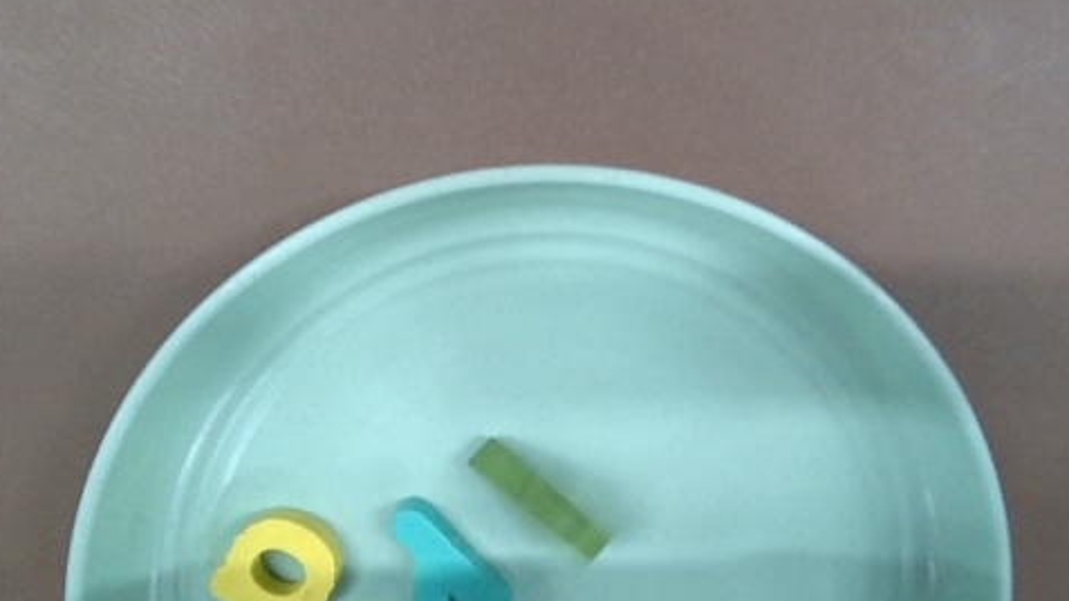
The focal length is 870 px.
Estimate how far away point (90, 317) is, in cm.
18.8
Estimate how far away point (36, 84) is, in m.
0.178
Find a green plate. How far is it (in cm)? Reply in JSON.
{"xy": [733, 400], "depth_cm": 19.5}
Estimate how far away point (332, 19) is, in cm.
17.9
